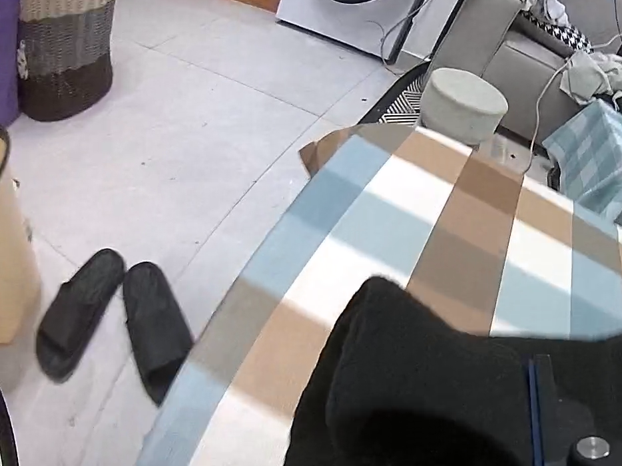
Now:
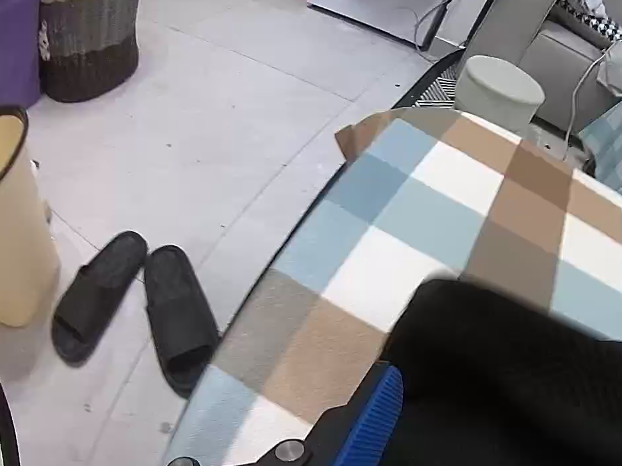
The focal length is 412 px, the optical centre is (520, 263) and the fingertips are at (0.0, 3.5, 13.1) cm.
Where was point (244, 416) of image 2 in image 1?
[210, 415]
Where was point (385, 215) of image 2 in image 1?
[340, 226]
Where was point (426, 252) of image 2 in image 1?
[378, 259]
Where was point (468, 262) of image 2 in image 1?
[416, 267]
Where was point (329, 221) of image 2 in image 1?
[290, 233]
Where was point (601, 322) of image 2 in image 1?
[545, 320]
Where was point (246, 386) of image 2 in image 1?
[213, 386]
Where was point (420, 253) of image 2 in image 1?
[373, 259]
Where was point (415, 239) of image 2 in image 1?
[368, 247]
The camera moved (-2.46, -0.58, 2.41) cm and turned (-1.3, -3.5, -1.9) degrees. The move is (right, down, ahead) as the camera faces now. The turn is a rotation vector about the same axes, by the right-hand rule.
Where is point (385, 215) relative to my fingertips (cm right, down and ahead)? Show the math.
In image 1: (340, 226)
Lens distortion: too large to triangulate
Estimated depth ≈ 29.6 cm
Right of the camera ≈ -10.2 cm
Down from the camera ≈ -3.6 cm
From the fingertips = (right, down, depth) - fingertips = (-10.2, -3.6, 29.6) - (0.0, 3.5, 13.1) = (-10.2, -7.1, 16.5) cm
Between the fingers? no
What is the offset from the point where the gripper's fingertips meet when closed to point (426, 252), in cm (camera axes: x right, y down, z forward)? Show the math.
In image 1: (378, 259)
Lens distortion: too large to triangulate
Estimated depth ≈ 29.5 cm
Right of the camera ≈ -6.9 cm
Down from the camera ≈ -0.8 cm
From the fingertips = (right, down, depth) - fingertips = (-6.9, -0.8, 29.5) - (0.0, 3.5, 13.1) = (-6.9, -4.3, 16.4) cm
Between the fingers? no
